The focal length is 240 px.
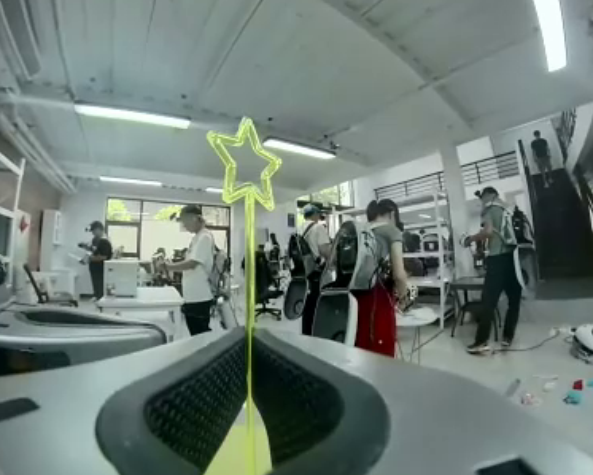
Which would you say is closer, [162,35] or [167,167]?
[162,35]

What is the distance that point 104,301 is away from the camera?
4.503 ft

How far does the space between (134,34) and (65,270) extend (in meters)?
4.57

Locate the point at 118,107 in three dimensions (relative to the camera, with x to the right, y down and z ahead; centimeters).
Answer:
(-177.7, -131.5, 179.3)

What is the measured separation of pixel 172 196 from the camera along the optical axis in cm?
471.7

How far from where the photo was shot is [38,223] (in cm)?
301.2

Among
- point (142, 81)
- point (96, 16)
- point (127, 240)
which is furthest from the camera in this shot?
point (127, 240)

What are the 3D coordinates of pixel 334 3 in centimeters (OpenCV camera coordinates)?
(37.1, -170.1, 132.9)

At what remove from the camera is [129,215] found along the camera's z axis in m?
4.27

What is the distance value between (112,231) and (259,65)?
4406mm

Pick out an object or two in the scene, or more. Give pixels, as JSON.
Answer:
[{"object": "yellow-green star stick", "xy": [250, 275]}]

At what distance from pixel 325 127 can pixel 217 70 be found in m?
1.96

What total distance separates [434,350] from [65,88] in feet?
17.29

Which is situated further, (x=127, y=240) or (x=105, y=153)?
(x=127, y=240)

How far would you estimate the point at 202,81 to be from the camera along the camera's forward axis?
2.16 metres

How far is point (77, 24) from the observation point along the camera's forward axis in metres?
1.00

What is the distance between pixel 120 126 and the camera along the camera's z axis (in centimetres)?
257.6

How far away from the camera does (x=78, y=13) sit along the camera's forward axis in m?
0.91
